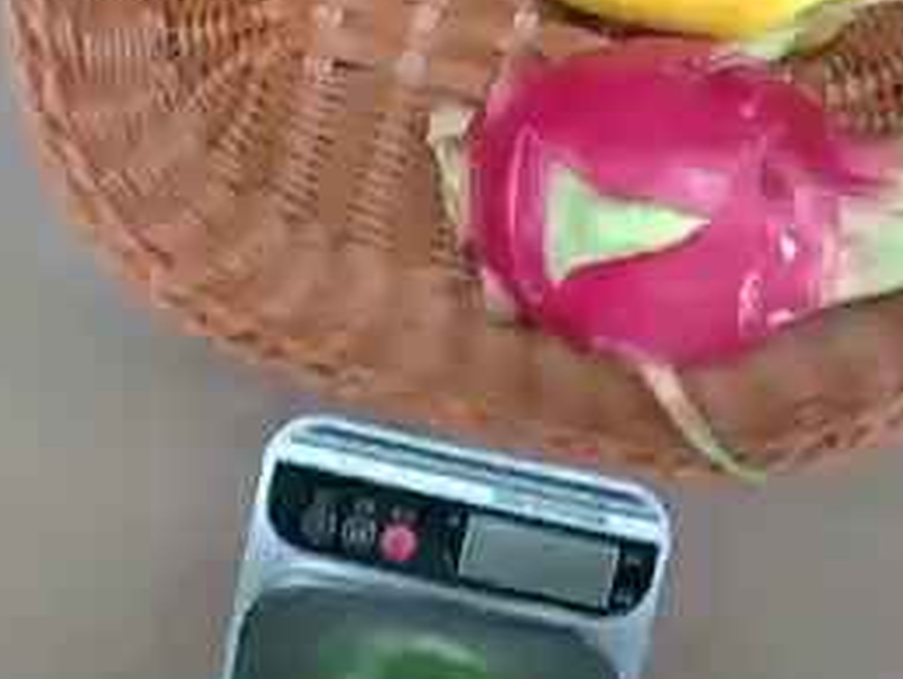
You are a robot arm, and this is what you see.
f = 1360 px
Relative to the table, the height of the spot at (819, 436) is seven centimetres.
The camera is forty-nine centimetres above the table.
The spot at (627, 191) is twelve centimetres above the table.
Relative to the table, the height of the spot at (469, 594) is two centimetres.
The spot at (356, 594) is two centimetres above the table.
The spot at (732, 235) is twelve centimetres above the table.
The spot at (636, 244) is thirteen centimetres above the table.
